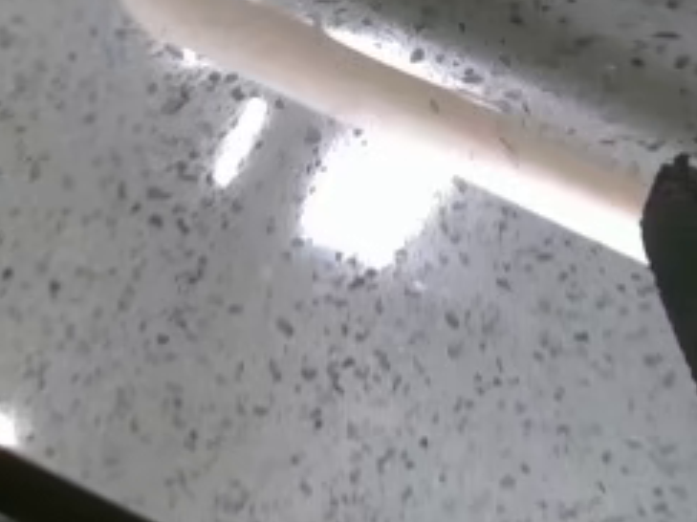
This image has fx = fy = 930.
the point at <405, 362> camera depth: 0.22 m
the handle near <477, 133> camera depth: 0.16 m
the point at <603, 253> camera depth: 0.20 m
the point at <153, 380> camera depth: 0.23 m
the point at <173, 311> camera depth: 0.22 m
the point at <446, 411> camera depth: 0.23 m
